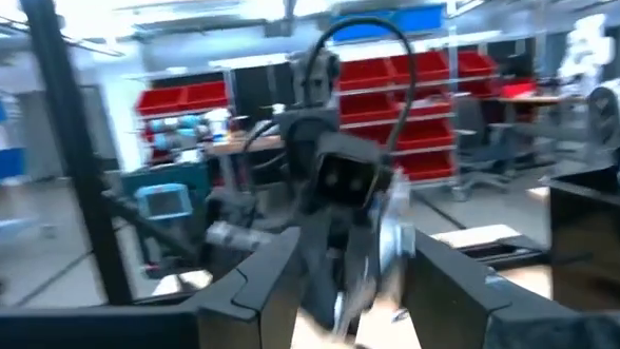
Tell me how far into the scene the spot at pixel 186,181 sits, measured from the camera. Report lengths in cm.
Estimated at 231 cm.
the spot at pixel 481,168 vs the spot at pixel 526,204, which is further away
Farther: the spot at pixel 481,168
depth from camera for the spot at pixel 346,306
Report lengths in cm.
Maybe 18 cm.
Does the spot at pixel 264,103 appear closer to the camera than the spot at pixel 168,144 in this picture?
no
